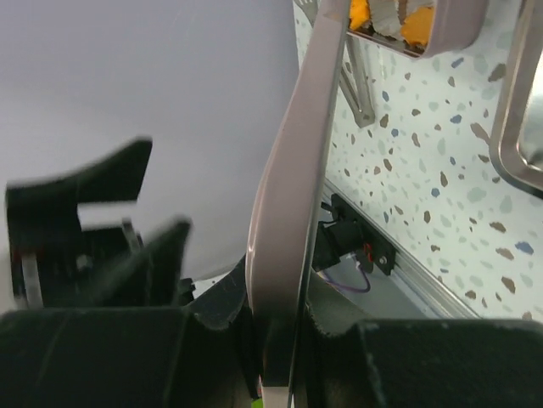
Compared with pixel column 512, row 172, is pixel column 16, row 70 closer to the camera?
=> Nope.
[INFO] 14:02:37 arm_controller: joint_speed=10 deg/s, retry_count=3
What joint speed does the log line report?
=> The log line reports a joint speed of 10 deg/s.
Measure how much further back pixel column 210, row 195 is relative to the spot @ column 293, row 187. Give it in centimeters.
=> 74.8cm.
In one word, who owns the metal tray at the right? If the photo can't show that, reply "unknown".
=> Unknown
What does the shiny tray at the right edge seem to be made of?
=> It seems to be made of metal.
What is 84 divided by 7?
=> It is 12.
More than 160cm between the camera and pixel column 349, row 196?
=> Nope.
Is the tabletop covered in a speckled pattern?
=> Yes, it is white with scattered colored specks.
